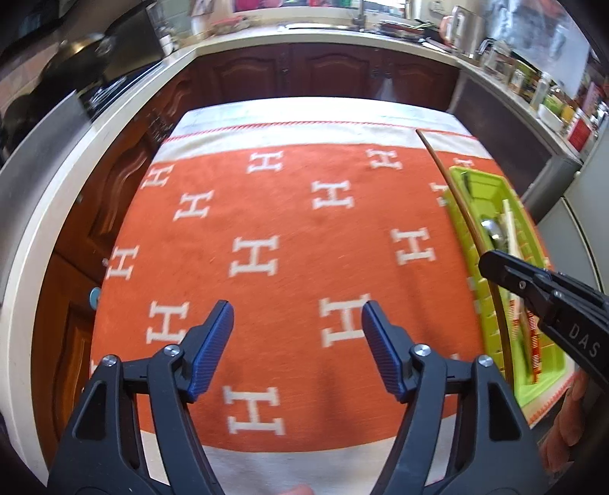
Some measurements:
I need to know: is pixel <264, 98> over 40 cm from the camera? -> Yes
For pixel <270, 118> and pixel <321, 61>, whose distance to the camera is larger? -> Pixel <321, 61>
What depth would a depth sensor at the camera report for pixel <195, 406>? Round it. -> About 15 cm
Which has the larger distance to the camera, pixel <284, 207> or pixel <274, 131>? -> Pixel <274, 131>
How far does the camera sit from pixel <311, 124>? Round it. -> About 37 cm
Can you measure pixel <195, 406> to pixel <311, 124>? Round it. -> About 43 cm
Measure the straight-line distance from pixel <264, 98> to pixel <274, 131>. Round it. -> About 60 cm
